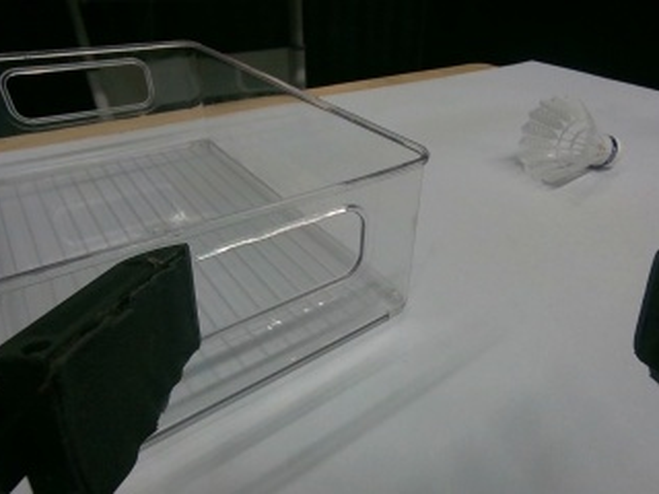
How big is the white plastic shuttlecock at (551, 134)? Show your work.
Actual size ~ 6.3 cm
Edge pixels: (532, 114), (586, 171)
Size in pixels = sqrt((586 - 532)**2 + (171 - 114)**2) = 79 px
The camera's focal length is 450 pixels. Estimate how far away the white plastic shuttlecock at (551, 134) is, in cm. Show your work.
Depth = focal length * actual size / size in pixels = 450 * 6.3 / 79 = 35.9 cm
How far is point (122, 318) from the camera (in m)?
0.07
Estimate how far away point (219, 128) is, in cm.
34.1
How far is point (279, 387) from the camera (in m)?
0.17
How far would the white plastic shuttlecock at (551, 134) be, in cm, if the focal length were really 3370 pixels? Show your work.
Depth = focal length * actual size / size in pixels = 3370 * 6.3 / 79 = 268.7 cm
